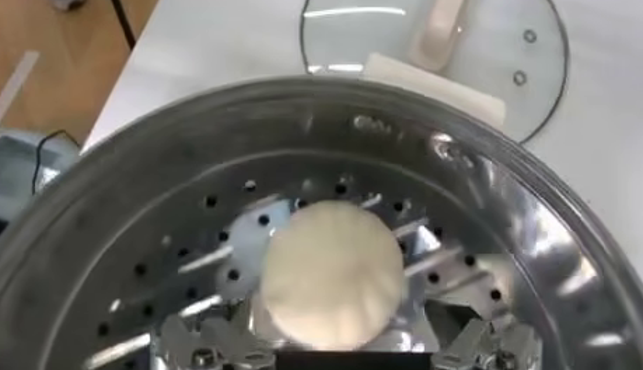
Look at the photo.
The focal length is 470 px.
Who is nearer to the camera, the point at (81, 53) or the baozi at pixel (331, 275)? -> the baozi at pixel (331, 275)
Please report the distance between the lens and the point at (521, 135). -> 45.8 centimetres
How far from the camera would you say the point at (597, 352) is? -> 21.1 centimetres
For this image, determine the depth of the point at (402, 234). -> 26.8 centimetres
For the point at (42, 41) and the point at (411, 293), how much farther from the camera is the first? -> 106.8 centimetres
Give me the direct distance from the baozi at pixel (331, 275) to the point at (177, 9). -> 38.9 centimetres
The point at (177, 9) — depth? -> 49.5 centimetres
